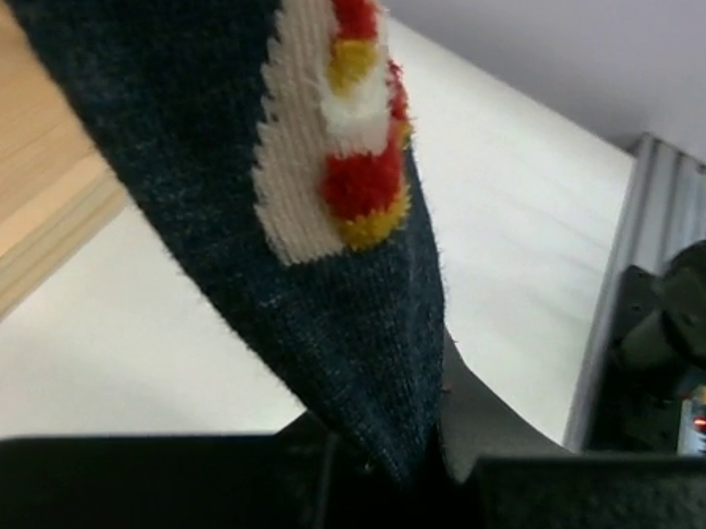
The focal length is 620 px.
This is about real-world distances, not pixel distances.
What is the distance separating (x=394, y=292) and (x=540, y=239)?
49.1cm

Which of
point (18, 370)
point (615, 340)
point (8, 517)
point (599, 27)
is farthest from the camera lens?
point (599, 27)

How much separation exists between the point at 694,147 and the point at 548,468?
0.721m

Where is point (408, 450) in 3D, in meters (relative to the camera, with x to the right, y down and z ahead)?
(0.006, 0.020, 0.067)

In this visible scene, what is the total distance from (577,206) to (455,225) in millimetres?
137

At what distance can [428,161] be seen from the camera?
54.0 cm

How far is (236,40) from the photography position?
46mm

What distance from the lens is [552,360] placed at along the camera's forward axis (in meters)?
0.456

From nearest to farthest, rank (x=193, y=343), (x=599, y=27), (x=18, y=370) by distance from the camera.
(x=18, y=370) → (x=193, y=343) → (x=599, y=27)

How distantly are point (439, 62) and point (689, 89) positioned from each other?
25.9 cm

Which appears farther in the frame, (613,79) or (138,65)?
(613,79)

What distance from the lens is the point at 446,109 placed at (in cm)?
58.7

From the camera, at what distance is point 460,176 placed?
54.0cm

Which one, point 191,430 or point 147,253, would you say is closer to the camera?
point 191,430

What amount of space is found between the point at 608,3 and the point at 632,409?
1.294 ft

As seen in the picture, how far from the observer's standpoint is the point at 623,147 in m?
0.675

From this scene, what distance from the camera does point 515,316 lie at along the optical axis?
47.0 cm

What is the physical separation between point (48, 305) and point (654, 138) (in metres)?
0.602

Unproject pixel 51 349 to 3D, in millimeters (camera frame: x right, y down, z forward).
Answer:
(-172, 49, 370)

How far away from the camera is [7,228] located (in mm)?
348

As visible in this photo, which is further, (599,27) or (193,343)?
(599,27)

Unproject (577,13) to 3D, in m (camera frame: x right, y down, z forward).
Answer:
(0.227, -0.255, 0.600)

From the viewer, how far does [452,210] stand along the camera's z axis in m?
0.516
